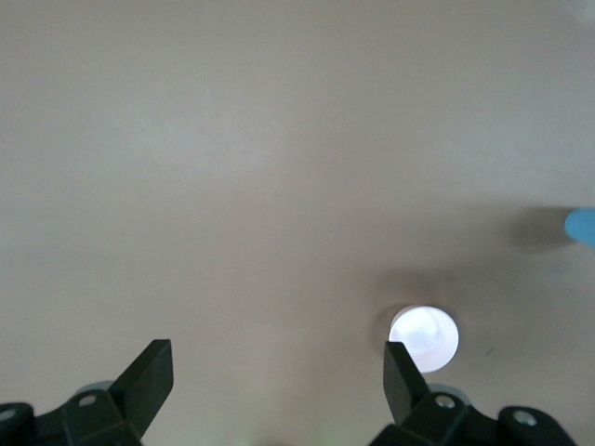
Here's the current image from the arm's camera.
Identify whichever of the point at (423, 413) and the point at (513, 161) lies farther from the camera.
I think the point at (513, 161).

how far away is the point at (233, 421) from the point at (513, 161)
(Unit: cm)
Just about 70.7 centimetres.

So how far away from us is the point at (356, 116) in this picture? (Unit: cm)
61.4 centimetres or so.

Please determine whether the point at (235, 41) is closer to the camera than the point at (233, 421). Reply YES or NO.
YES

Guess how far the point at (99, 284) is from the lens. (Unit: cm)
67.6 centimetres or so.

From the viewpoint of this shot, is the point at (356, 243) under 100 centimetres away? Reply YES or NO.
YES

So how far is the point at (356, 116) from the point at (235, 41)? (Unit: cm)
Somewhere around 24.1 centimetres.

